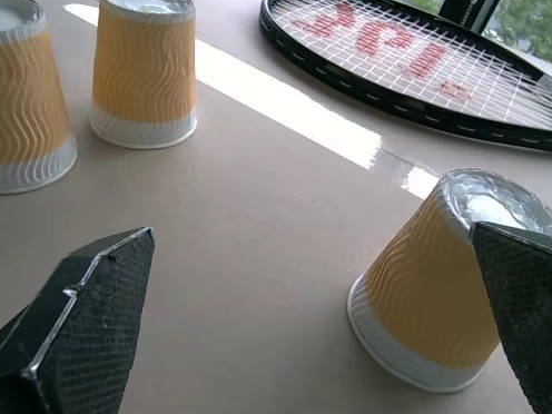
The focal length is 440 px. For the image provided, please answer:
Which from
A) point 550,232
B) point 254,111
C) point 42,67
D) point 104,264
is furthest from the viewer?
point 254,111

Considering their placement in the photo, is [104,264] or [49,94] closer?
[104,264]

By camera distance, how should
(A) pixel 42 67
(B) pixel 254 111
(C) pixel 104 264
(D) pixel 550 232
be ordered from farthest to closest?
(B) pixel 254 111
(A) pixel 42 67
(D) pixel 550 232
(C) pixel 104 264

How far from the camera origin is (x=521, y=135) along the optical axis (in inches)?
13.90

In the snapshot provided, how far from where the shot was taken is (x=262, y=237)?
9.60 inches

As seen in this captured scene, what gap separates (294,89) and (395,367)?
9.46 inches

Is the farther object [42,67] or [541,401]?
[42,67]

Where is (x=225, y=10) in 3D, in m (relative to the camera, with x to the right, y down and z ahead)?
(-0.053, -0.206, 0.450)

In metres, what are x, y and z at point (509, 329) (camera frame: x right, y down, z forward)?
(0.046, 0.024, 0.088)

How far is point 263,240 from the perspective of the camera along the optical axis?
0.796 ft

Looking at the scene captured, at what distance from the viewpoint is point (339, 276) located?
23.7 cm

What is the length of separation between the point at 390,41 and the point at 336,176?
0.739ft

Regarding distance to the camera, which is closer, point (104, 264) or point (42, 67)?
point (104, 264)

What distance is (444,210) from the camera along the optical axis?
162 mm

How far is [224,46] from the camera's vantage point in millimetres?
394

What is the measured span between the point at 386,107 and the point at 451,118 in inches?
2.00

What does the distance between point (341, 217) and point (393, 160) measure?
82 mm

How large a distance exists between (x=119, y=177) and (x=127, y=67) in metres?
0.063

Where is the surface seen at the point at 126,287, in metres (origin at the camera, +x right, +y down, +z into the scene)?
(-0.029, 0.016, 0.085)

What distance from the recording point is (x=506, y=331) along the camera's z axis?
0.089 metres

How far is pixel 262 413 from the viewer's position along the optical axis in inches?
7.02

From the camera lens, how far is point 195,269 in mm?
220

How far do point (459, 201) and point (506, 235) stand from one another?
78 millimetres
